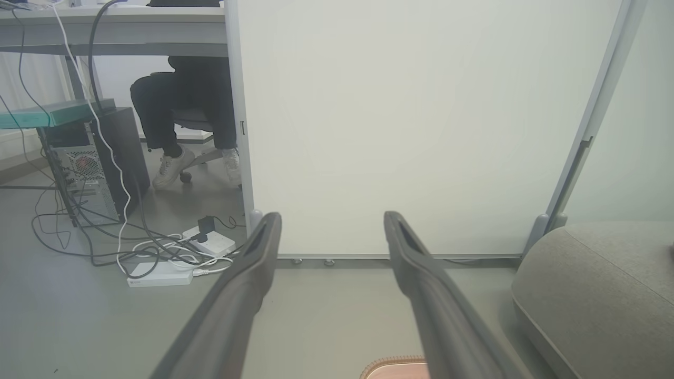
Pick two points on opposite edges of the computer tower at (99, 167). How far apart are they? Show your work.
Real size ≈ 45.0 cm
Opposite edges: (85, 119), (115, 222)
Size in the image = sqrt((115 - 85)^2 + (222 - 119)^2) = 107 px
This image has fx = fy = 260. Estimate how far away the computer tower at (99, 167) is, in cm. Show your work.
Distance from the camera = focal length * real size / size in the image = 260 * 45.0 / 107 = 109.3 cm
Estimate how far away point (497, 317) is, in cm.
75.8
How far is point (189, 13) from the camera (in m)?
0.579
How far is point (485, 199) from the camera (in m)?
0.821
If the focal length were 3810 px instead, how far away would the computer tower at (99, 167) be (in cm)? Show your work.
Distance from the camera = focal length * real size / size in the image = 3810 * 45.0 / 107 = 1602.3 cm
